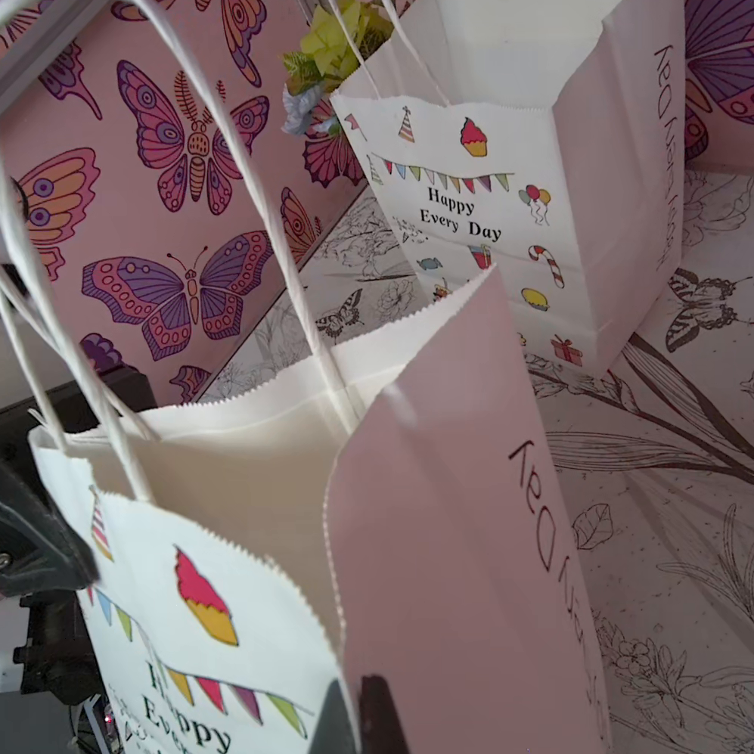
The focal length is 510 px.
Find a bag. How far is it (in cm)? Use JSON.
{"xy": [512, 113], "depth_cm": 30.2}
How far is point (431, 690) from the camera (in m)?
0.104
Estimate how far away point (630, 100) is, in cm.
32.7
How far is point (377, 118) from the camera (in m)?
0.393
